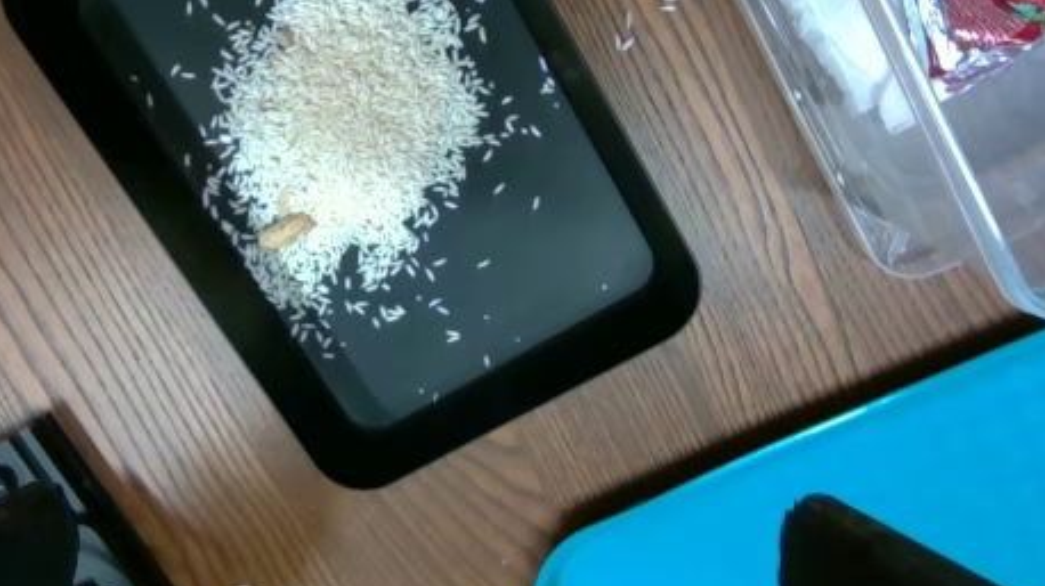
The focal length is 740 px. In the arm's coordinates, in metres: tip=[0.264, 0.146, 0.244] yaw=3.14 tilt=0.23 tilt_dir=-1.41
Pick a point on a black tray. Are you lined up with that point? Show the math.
Black tray: pixel (582, 295)
Where the gripper would land: (453, 213)
Error right in the image ≈ 0.061 m
Error up in the image ≈ -0.038 m
Image right, in the arm's axes = (cos(yaw), sin(yaw)) = (cos(3.14), sin(3.14)) = (-1.000, 0.002)
Image up, in the arm's axes = (-sin(yaw), cos(yaw)) = (-0.002, -1.000)
Move = error right · image right + error up · image up = 0.061 · (-1.000, 0.002) + (-0.038) · (-0.002, -1.000) = (-0.061, 0.038) m
Target = tip + move = (0.264, 0.146) + (-0.061, 0.038) = (0.203, 0.184) m
Distance to move = √((-0.061)² + 0.038²) = 0.072 m
Lined up (within 0.02 m)? 0.072 ≥ 0.02, so no
